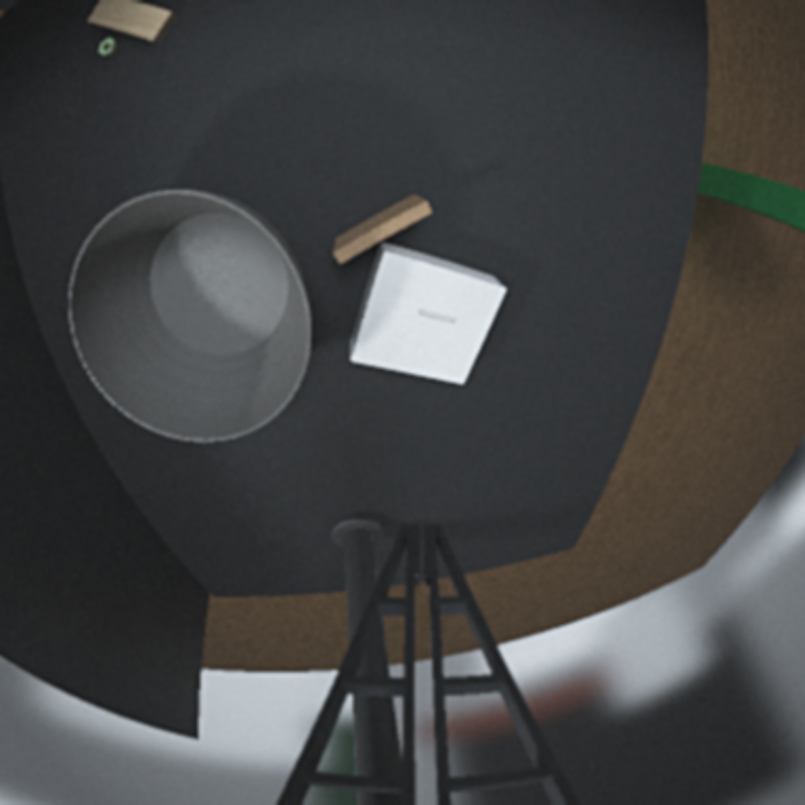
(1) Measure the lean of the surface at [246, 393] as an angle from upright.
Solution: 16 deg
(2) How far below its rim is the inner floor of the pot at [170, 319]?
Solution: 109 millimetres
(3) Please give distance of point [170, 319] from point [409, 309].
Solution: 264 millimetres
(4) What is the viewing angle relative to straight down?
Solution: 37 deg
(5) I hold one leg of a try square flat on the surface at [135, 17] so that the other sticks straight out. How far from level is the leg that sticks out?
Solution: 90 deg
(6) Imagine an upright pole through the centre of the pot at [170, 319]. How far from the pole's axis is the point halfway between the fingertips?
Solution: 162 millimetres
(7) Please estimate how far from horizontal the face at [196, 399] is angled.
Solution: 74 deg
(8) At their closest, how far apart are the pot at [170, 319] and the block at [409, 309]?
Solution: 57 millimetres
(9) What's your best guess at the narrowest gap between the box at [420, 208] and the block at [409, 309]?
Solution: 16 millimetres
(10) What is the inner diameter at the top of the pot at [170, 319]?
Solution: 221 millimetres
